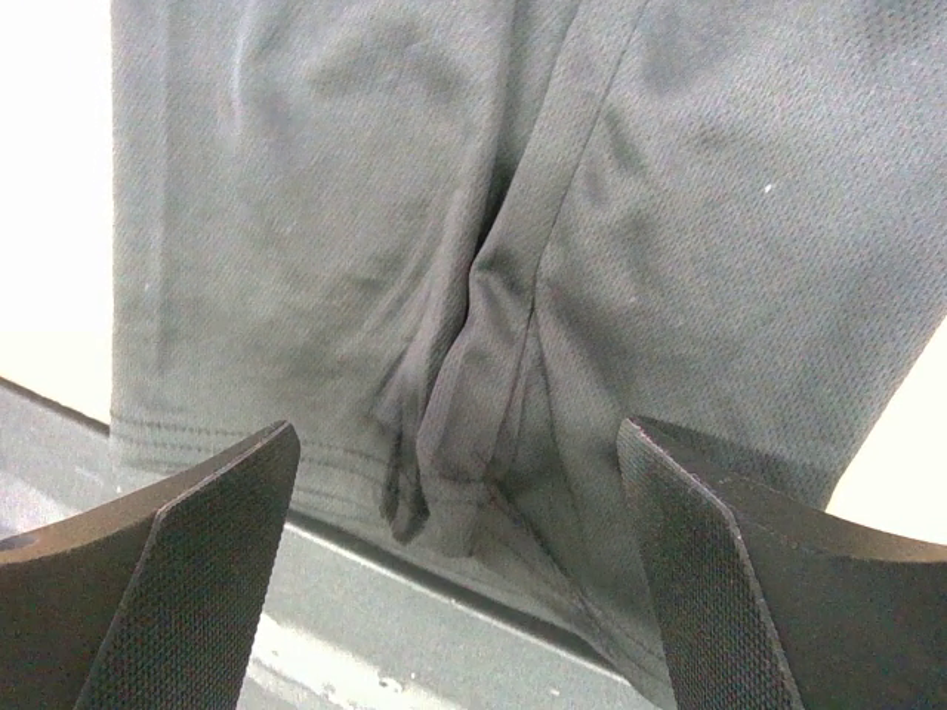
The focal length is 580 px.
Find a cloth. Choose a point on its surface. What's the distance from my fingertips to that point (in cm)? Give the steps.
Where the fingertips would meet: pixel (453, 435), depth: about 14.9 cm
Cloth: pixel (459, 235), depth: about 14.8 cm
Ahead = object depth - fingertip depth = 14.8 - 14.9 = -0.1 cm
Right of the fingertips: about 0.1 cm
Down from the fingertips: about -5.1 cm
Total distance = sqrt(ahead^2 + right^2 + down^2) = sqrt((-0.1)^2 + 0.1^2 + (-5.1)^2) = 5.1 cm
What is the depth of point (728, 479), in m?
0.10
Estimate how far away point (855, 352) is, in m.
0.13
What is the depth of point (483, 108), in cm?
14.2
